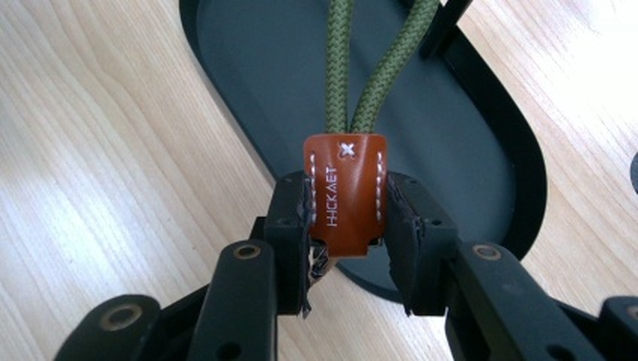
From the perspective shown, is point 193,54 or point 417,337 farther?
point 193,54

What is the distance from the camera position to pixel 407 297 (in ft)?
0.27

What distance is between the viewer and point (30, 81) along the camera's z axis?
0.24 m

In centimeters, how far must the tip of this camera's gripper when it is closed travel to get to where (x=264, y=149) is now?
13.2

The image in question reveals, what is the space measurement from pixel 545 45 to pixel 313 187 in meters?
0.25

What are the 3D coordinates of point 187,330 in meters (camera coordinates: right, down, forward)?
(-0.026, 0.030, 0.065)

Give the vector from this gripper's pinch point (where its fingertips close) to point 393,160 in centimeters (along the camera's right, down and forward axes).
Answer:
(4.4, -2.1, 11.9)

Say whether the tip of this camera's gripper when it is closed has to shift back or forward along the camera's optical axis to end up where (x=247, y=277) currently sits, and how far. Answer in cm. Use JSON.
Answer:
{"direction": "back", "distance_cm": 5.0}

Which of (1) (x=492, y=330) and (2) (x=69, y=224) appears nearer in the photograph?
(1) (x=492, y=330)

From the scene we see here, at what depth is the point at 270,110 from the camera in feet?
0.77

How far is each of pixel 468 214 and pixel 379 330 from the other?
10.0 centimetres

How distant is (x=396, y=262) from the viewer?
0.09m

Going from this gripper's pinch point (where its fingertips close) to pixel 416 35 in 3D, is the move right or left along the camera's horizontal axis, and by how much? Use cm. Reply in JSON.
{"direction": "right", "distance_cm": 2.0}

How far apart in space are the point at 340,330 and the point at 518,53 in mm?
238

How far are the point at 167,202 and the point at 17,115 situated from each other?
129 millimetres

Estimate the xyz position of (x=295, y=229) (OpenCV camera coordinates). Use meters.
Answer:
(-0.005, 0.011, 0.074)

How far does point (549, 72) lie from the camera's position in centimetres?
24.0

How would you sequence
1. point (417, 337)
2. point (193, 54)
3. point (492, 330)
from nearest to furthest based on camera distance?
point (492, 330) < point (417, 337) < point (193, 54)

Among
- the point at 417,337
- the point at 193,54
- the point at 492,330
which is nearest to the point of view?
the point at 492,330

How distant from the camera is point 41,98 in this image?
236mm

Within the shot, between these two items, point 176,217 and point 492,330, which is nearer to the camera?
point 492,330

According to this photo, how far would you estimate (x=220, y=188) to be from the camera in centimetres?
22.9

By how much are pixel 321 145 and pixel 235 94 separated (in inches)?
6.39

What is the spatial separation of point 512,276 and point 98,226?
25.1cm

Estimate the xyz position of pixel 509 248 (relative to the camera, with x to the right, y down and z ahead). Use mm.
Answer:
(127, 46, 216)

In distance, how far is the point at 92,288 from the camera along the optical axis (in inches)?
8.70

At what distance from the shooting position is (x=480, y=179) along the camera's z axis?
23.0cm
